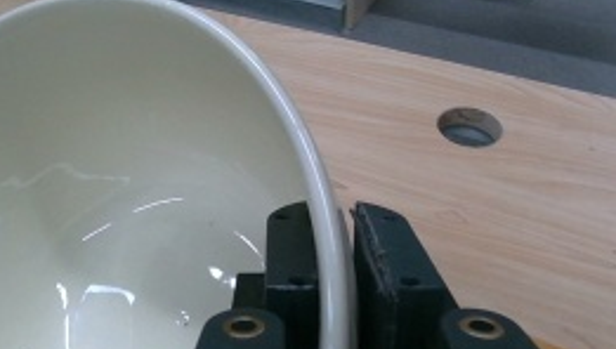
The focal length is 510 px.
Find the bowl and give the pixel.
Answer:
(60, 236)

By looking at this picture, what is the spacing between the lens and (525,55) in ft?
5.085

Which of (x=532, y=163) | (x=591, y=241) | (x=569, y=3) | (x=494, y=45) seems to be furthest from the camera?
(x=569, y=3)

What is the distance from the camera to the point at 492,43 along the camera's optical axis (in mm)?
1602

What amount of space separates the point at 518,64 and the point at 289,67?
123.4 centimetres

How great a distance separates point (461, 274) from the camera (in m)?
0.308

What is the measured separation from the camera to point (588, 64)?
1.512 meters

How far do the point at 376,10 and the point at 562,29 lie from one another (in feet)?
1.911

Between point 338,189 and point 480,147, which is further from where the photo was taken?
point 480,147

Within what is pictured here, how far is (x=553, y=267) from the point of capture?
31.2 centimetres

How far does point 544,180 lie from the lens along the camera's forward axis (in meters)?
0.366

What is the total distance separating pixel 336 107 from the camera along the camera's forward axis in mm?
429

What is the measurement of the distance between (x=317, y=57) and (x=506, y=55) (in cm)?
123.5

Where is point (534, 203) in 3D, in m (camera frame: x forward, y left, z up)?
(0.350, -0.152, -0.020)

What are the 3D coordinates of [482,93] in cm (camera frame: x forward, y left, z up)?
(44.1, -14.6, 6.7)

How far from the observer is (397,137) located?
400 mm

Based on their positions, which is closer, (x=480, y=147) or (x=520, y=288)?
(x=520, y=288)
